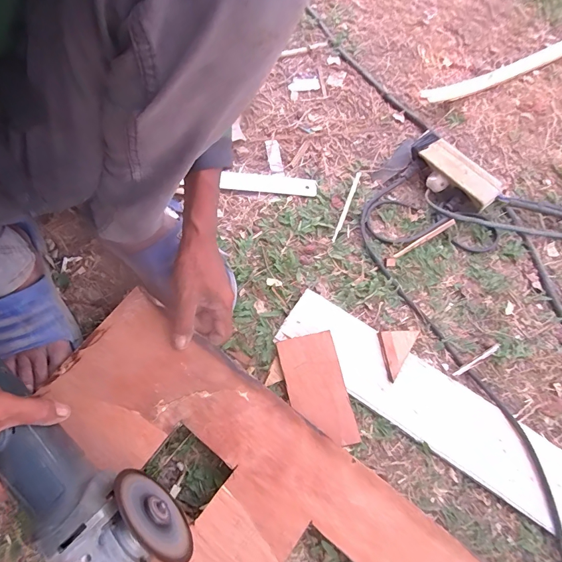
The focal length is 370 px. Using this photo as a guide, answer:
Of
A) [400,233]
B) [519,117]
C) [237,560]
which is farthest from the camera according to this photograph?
[519,117]

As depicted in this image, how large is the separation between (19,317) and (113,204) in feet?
0.592

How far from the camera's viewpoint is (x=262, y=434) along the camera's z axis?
423 millimetres

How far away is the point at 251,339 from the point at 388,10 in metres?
0.865

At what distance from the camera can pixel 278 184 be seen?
67.3cm

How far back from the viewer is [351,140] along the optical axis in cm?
72.7

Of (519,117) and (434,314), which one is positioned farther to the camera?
(519,117)

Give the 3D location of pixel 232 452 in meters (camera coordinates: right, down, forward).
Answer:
(-0.056, 0.196, 0.412)

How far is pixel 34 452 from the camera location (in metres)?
0.306

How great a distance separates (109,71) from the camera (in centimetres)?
23.6

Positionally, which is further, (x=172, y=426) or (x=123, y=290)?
(x=123, y=290)

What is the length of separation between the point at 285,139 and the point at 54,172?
44.6cm

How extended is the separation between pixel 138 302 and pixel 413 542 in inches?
16.19

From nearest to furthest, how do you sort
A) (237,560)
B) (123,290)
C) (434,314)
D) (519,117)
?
(237,560) → (123,290) → (434,314) → (519,117)

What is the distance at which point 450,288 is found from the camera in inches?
23.49

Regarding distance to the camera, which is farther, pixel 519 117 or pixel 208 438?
pixel 519 117

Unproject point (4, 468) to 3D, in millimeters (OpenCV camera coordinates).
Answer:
(-241, 164, 299)

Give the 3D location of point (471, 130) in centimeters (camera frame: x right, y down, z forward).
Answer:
(36.3, -28.9, 76.1)

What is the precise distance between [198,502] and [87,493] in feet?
0.506

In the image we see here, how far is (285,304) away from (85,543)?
36.0 cm

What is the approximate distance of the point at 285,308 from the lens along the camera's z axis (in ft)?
1.794

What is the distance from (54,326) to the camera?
1.419 feet

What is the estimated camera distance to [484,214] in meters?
0.670
